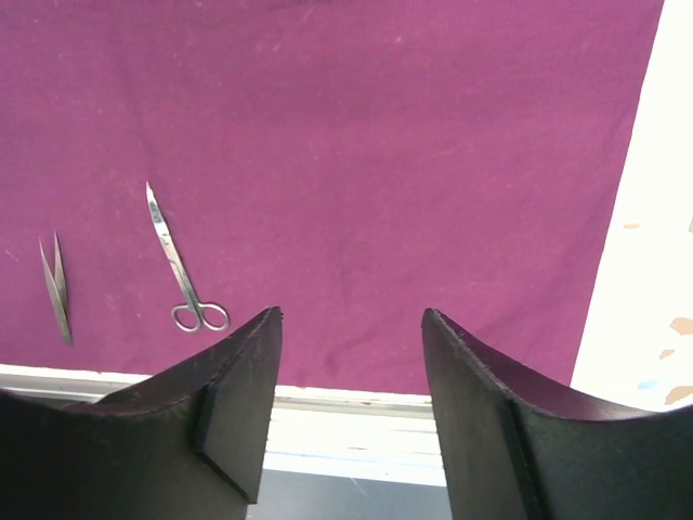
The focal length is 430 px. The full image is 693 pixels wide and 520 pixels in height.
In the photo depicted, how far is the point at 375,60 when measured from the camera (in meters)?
0.25

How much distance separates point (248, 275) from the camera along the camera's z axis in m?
0.34

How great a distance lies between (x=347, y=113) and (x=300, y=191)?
6.3 centimetres

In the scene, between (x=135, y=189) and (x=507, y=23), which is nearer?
(x=507, y=23)

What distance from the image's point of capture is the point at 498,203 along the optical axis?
0.28 meters

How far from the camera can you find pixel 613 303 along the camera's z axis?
30.5 cm

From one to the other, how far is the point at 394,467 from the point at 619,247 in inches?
11.47

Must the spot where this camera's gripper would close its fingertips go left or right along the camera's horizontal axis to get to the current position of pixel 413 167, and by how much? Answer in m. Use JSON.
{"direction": "right", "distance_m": 0.039}

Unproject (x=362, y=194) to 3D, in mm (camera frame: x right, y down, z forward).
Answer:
(5, -49, 291)

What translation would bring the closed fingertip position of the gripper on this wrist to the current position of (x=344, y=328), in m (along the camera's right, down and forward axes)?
(-0.007, 0.033, 0.200)

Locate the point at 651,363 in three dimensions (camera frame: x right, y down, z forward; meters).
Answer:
(0.228, 0.074, 0.324)

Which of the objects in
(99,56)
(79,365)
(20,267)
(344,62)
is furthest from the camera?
(79,365)

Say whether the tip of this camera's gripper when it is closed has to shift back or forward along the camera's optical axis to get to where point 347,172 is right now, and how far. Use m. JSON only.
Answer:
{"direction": "forward", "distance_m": 0.136}

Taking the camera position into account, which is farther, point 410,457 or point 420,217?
point 410,457

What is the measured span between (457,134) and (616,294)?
16.4cm

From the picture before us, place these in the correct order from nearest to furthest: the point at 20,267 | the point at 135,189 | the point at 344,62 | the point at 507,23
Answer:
the point at 507,23
the point at 344,62
the point at 135,189
the point at 20,267

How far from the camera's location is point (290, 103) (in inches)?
10.57

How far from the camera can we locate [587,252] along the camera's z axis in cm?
28.7

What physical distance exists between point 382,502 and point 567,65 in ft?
1.42

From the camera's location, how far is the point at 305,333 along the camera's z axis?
35.7 centimetres

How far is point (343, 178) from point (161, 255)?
0.17 m

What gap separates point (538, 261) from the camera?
0.967 ft

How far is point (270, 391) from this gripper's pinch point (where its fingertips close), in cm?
3.9

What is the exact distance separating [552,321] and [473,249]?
8.5 cm

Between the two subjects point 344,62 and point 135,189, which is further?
point 135,189

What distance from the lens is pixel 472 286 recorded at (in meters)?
0.31

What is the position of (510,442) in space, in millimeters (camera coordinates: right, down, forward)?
(24, 27, 65)
